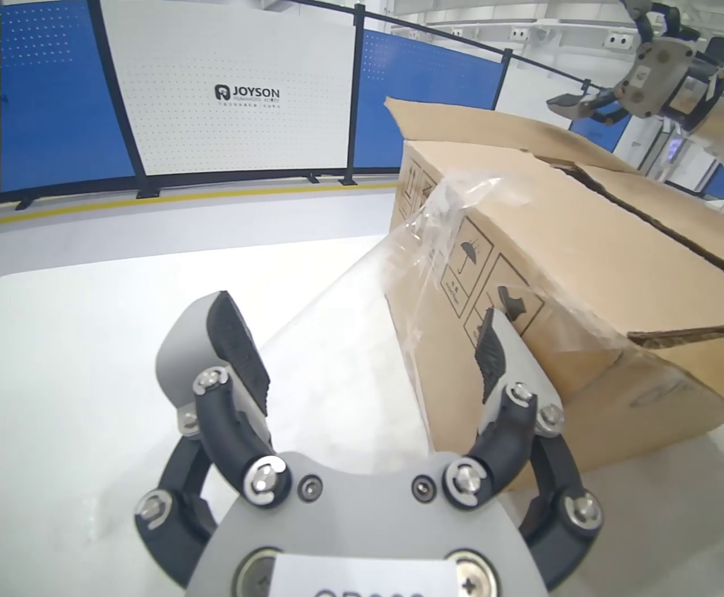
Operator: Say which is nearer to the lens: pixel x=106, y=496 or pixel x=296, y=271.
Robot: Pixel x=106, y=496.
Operator: Tell me how far into the scene pixel x=200, y=278 sits, measured from the camera.
Robot: 12.1 inches.
Operator: Is pixel x=215, y=238 less than 26 inches away from where the picture was taken? True or false?
Robot: False.
Operator: Is pixel x=291, y=371 farther from the camera than pixel x=86, y=155, or is it the other way around?
Robot: Pixel x=86, y=155.
